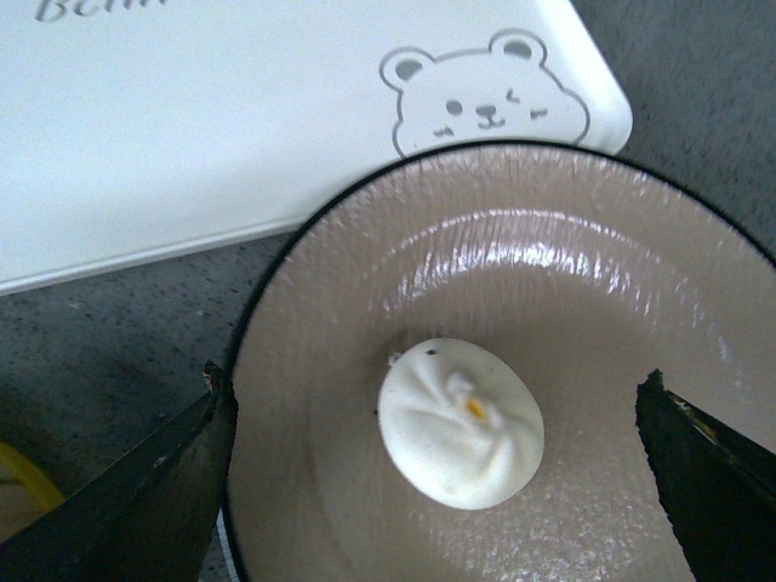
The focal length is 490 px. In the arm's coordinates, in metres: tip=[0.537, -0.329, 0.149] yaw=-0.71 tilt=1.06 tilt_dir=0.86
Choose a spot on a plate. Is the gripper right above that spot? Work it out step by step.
Plate: at (570, 243)
Spot straight below the gripper: (410, 463)
Offset right in the picture: about 0.066 m
Offset up in the picture: about 0.086 m
Picture right, in the arm's axes = (cos(yaw), sin(yaw)) = (cos(-0.71), sin(-0.71)) = (0.758, -0.652)
Picture up, in the arm's axes = (-sin(yaw), cos(yaw)) = (0.652, 0.758)
Move = offset right * picture right + offset up * picture up = 0.066 * (0.758, -0.652) + 0.086 * (0.652, 0.758) = (0.106, 0.022) m
Target = tip + move = (0.537, -0.329) + (0.106, 0.022) = (0.643, -0.307) m
Distance to move = sqrt(0.106^2 + 0.022^2) = 0.108 m
Lined up (within 0.02 m)? 0.108 >= 0.02, so no
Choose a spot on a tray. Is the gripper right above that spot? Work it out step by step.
Tray: at (244, 135)
Spot straight below the gripper: (410, 463)
Offset right in the picture: about -0.084 m
Offset up in the picture: about 0.168 m
Picture right, in the arm's axes = (cos(yaw), sin(yaw)) = (cos(-0.71), sin(-0.71)) = (0.758, -0.652)
Picture up, in the arm's axes = (-sin(yaw), cos(yaw)) = (0.652, 0.758)
Move = offset right * picture right + offset up * picture up = -0.084 * (0.758, -0.652) + 0.168 * (0.652, 0.758) = (0.046, 0.182) m
Target = tip + move = (0.537, -0.329) + (0.046, 0.182) = (0.583, -0.147) m
Distance to move = sqrt(0.046^2 + 0.182^2) = 0.188 m
Lined up (within 0.02 m)? 0.188 >= 0.02, so no
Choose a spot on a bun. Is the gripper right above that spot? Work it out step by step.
Bun: at (461, 422)
Spot straight below the gripper: (410, 463)
Offset right in the picture: about 0.016 m
Offset up in the picture: about 0.012 m
Picture right, in the arm's axes = (cos(yaw), sin(yaw)) = (cos(-0.71), sin(-0.71)) = (0.758, -0.652)
Picture up, in the arm's axes = (-sin(yaw), cos(yaw)) = (0.652, 0.758)
Move = offset right * picture right + offset up * picture up = 0.016 * (0.758, -0.652) + 0.012 * (0.652, 0.758) = (0.020, -0.001) m
Target = tip + move = (0.537, -0.329) + (0.020, -0.001) = (0.557, -0.330) m
Distance to move = sqrt(0.020^2 + (-0.001)^2) = 0.02002 m
Lined up (within 0.02 m)? 0.02002 >= 0.02, so no
